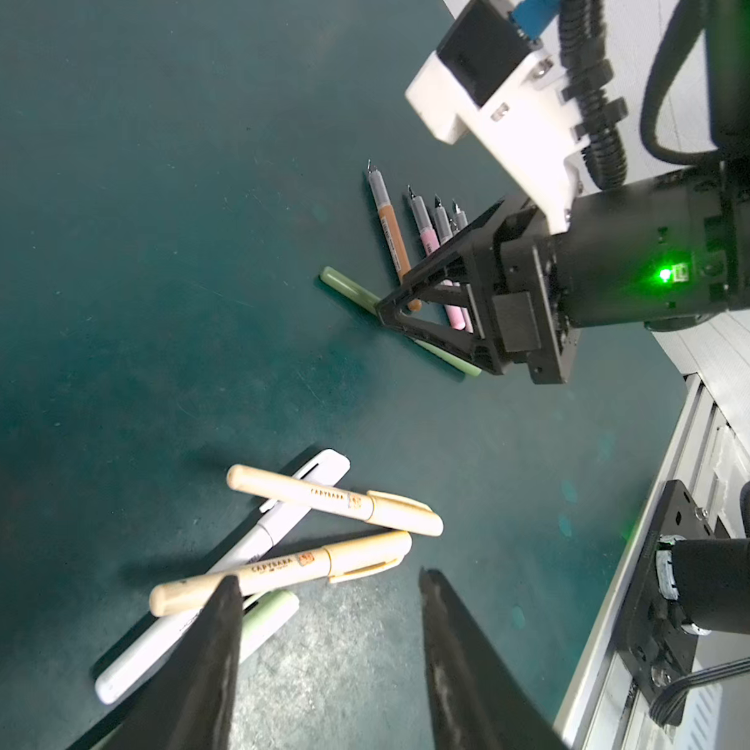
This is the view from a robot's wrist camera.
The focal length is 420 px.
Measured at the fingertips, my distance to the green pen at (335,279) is 21 centimeters.
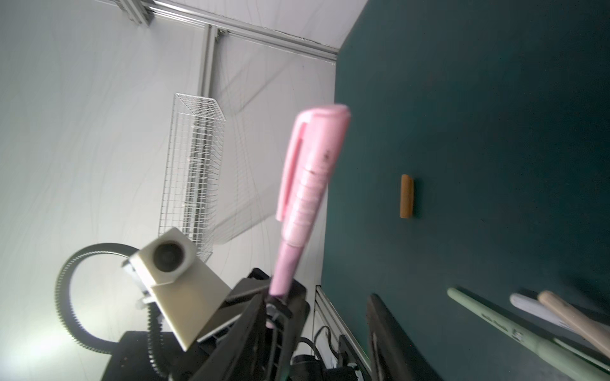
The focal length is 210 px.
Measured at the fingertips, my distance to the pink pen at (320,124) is 7 centimeters.
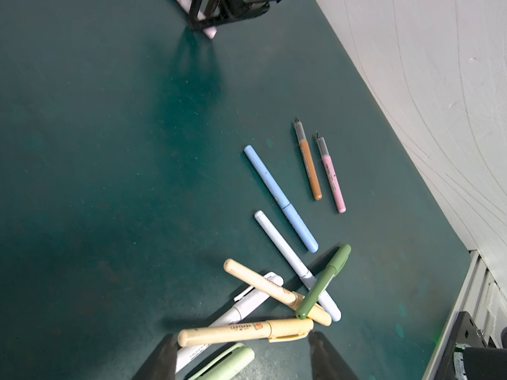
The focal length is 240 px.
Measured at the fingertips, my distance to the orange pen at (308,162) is 28 centimeters.
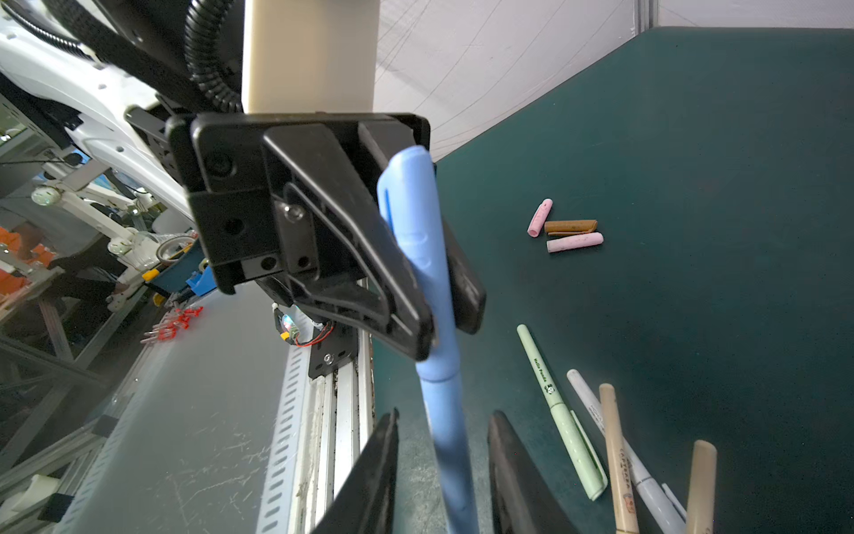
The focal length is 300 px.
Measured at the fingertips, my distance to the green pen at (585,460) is 17 centimeters.
